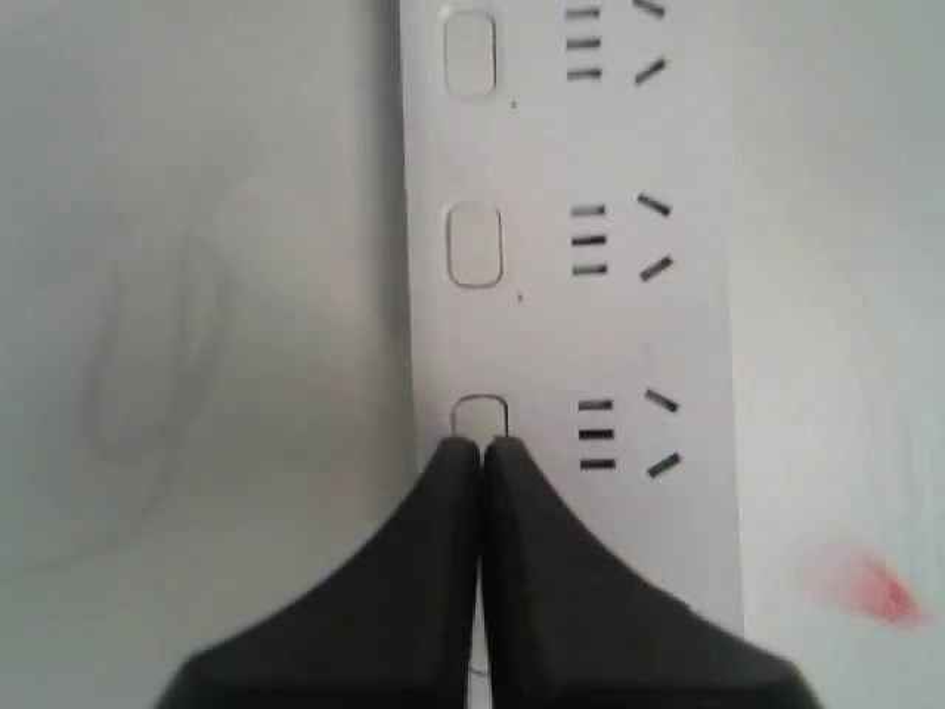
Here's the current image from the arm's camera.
<question>Can u tell how long one of the switches is
I need it in centimeters.</question>
<answer>I'd say 1.8 centimetres.</answer>
<question>Would one of the switches make it through a 3 centimetres-wide passage?</question>
<answer>yes</answer>
